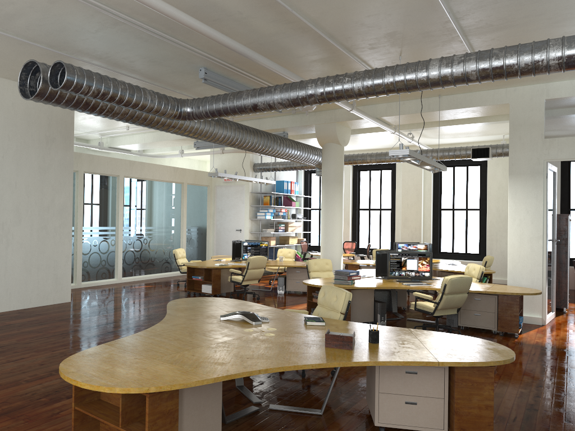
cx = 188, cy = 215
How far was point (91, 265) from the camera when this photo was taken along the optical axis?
1331cm

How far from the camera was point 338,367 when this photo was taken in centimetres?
463

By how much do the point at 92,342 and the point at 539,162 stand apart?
8.58 metres

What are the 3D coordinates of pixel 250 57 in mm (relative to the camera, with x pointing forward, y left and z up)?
(6710, -837, 2130)

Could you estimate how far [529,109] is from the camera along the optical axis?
366 inches

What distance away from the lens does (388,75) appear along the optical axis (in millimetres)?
5896

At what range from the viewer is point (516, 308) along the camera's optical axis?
7.98 metres

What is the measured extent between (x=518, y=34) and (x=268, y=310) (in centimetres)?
515

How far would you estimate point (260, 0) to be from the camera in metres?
5.93

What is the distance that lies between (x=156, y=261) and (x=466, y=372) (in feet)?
38.9

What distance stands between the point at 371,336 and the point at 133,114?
4832 mm

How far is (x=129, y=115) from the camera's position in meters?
7.61

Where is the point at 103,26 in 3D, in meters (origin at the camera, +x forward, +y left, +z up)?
(6.79, 1.15, 2.58)

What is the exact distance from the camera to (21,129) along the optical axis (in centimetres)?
976

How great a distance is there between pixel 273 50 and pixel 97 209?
732 cm

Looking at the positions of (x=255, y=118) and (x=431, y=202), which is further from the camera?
(x=431, y=202)

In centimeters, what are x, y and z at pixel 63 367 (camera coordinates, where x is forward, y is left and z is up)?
(358, 90, -109)

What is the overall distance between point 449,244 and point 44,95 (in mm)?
21632

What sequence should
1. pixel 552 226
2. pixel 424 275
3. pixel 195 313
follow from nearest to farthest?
pixel 195 313
pixel 424 275
pixel 552 226

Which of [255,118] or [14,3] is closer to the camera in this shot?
[14,3]

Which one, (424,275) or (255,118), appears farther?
(255,118)

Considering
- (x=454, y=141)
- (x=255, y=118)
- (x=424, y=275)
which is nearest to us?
(x=424, y=275)

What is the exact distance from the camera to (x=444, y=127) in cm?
1269
